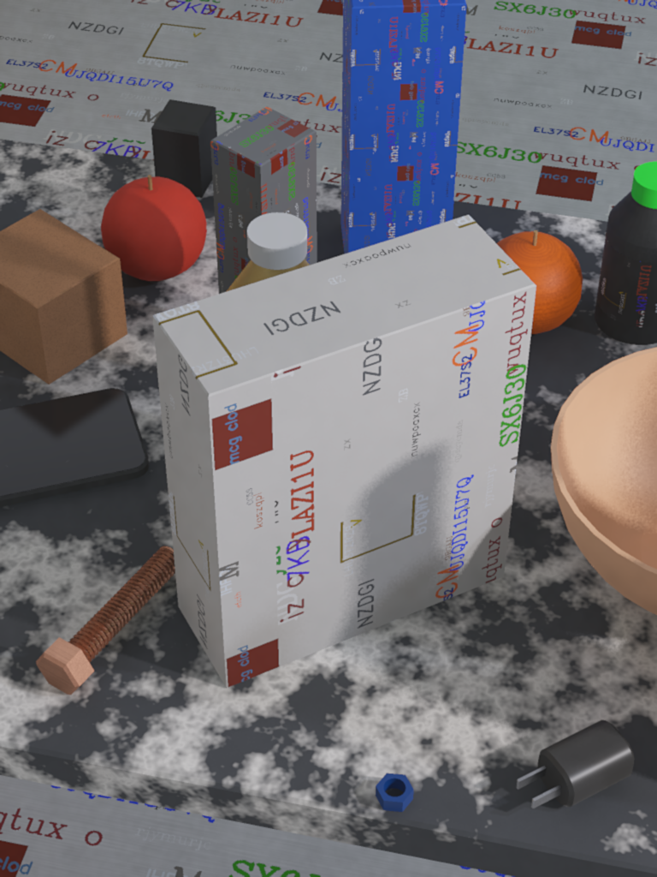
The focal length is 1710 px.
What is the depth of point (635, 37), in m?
2.489
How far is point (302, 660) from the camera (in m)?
0.896
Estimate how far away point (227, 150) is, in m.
0.934
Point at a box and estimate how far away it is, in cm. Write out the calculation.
Pixel: (56, 296)
Edge pixels: (63, 223), (63, 374)
Size in pixels = 374 - 223 = 151 px
Real size ≈ 9.4 cm
Depth = focal length · real size / size in pixels = 1710 · 9.4 / 151 = 106.5 cm
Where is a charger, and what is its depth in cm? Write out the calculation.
Pixel: (582, 765)
Edge pixels: (560, 741), (588, 796)
Size in pixels = √((588 - 560)² + (796 - 741)²) = 62 px
Real size ≈ 2.9 cm
Depth = focal length · real size / size in pixels = 1710 · 2.9 / 62 = 80.0 cm
